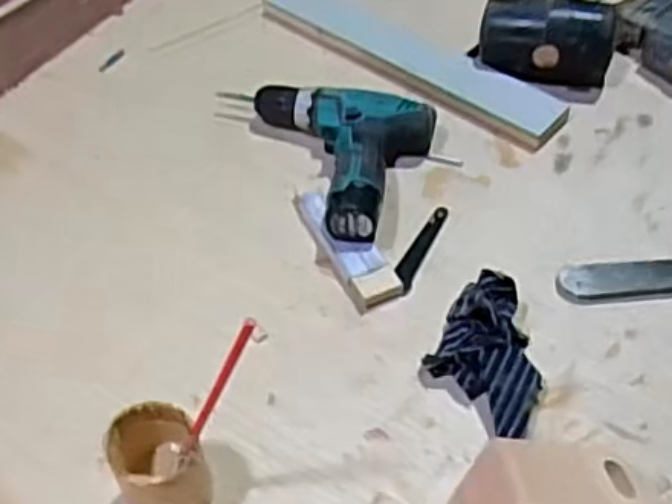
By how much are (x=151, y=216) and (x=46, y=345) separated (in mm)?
158

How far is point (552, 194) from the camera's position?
0.820 meters

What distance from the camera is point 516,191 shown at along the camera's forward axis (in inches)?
32.43

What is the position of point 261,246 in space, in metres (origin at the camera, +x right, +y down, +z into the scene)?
(-0.068, -0.005, 0.789)

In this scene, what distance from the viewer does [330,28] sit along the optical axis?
0.973 metres

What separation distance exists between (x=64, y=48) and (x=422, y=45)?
1.388 ft

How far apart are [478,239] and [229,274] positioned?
231 mm

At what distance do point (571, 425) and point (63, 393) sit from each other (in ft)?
1.341

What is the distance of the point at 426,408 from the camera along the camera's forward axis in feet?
2.229

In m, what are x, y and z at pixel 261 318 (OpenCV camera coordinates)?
(-0.064, 0.058, 0.738)

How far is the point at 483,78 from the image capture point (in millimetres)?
903

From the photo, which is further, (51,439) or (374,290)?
(374,290)

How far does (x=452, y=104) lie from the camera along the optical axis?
0.894 meters

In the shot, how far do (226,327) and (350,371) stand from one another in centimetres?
11.5

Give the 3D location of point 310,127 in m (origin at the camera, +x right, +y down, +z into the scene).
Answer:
(-0.025, -0.126, 0.861)

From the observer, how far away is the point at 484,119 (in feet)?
2.888

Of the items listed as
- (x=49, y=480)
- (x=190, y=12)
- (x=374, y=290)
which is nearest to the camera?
(x=49, y=480)

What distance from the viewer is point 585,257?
771 millimetres

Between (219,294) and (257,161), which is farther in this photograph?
(257,161)

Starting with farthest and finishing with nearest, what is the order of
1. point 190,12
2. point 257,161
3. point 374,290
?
point 190,12 > point 257,161 > point 374,290

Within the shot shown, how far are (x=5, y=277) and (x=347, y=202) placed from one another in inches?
12.62

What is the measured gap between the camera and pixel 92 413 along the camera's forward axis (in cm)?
68.3

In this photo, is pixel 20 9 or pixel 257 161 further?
pixel 20 9
